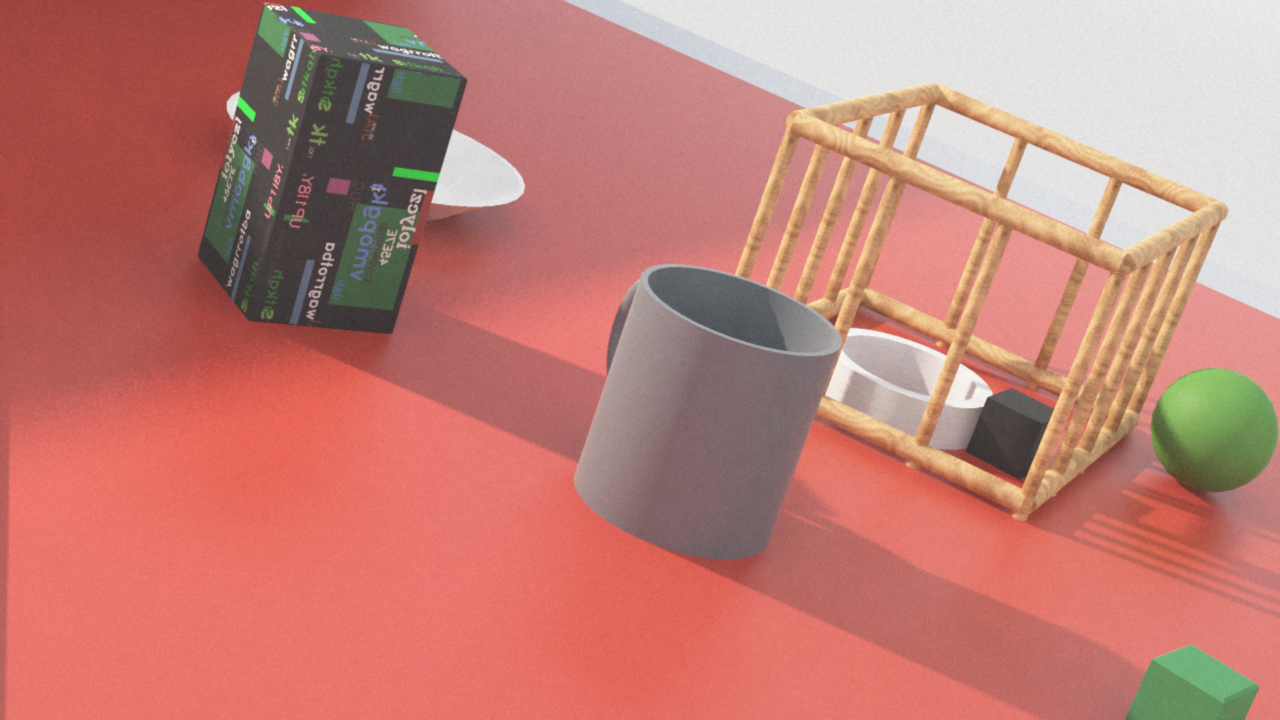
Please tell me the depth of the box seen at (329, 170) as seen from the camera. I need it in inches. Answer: 39.3 in
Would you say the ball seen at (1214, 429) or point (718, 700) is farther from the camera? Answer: the ball seen at (1214, 429)
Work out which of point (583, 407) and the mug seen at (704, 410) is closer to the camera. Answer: the mug seen at (704, 410)
